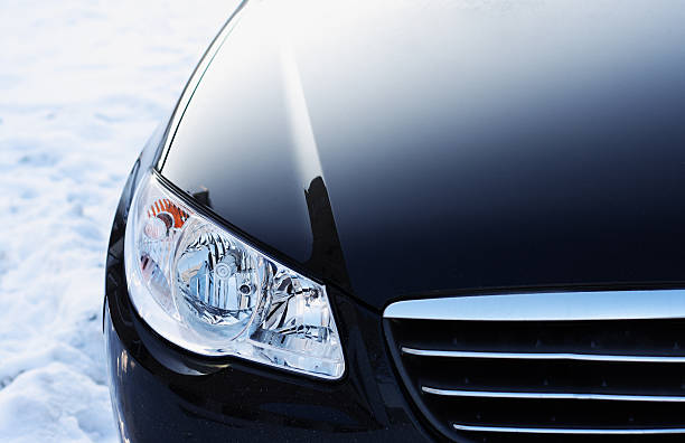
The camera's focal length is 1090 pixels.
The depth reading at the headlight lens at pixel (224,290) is 1.92 meters.
